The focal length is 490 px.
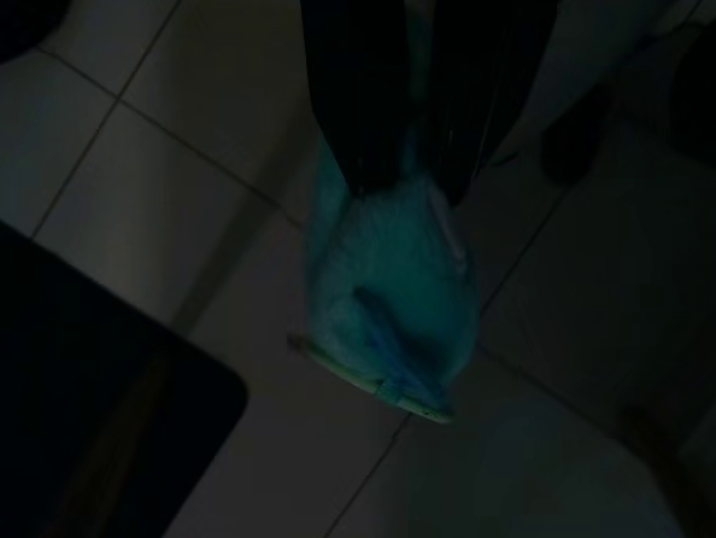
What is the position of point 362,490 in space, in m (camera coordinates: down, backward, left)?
(0.306, -0.681, -0.006)

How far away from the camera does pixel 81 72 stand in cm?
71.4

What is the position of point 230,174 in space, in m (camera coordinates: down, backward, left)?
(-0.133, -0.688, 0.179)

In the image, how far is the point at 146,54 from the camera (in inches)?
27.63

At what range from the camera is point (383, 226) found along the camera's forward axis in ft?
0.294

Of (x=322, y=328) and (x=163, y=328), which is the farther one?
(x=163, y=328)

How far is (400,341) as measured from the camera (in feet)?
0.320

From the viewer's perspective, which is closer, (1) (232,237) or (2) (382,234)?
(2) (382,234)

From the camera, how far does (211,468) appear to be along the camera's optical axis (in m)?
0.685

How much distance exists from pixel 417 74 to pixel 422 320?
4.6 centimetres

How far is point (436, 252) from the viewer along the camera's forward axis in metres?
0.091

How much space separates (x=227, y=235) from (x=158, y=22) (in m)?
0.325

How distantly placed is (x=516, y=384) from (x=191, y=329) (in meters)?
0.459

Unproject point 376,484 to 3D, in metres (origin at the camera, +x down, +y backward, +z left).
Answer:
(0.297, -0.680, -0.026)

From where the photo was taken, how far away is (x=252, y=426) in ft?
2.246

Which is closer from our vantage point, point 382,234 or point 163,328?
point 382,234

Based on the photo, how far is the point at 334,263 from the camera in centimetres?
9.9

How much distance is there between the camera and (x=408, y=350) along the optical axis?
0.098 m

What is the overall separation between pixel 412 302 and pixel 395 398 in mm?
24

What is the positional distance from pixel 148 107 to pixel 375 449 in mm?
582

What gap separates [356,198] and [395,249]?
0.039 feet
